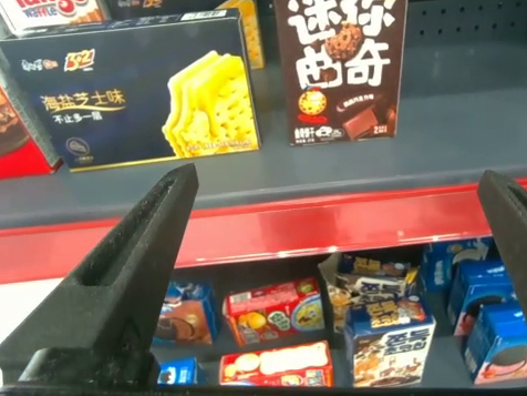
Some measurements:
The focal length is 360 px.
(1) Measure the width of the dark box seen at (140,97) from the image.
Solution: 107 millimetres.
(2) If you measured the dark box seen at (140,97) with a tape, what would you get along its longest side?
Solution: 160 millimetres.
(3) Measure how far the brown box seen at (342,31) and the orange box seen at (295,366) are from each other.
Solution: 426 millimetres.
